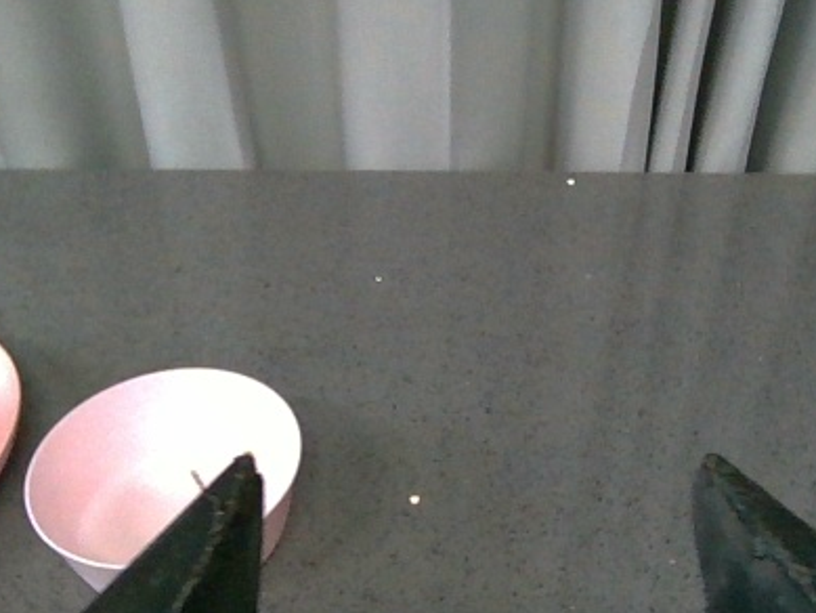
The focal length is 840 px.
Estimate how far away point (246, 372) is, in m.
0.492
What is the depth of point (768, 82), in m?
0.667
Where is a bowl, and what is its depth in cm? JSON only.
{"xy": [122, 464], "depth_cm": 41.3}
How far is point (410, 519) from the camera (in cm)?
39.7
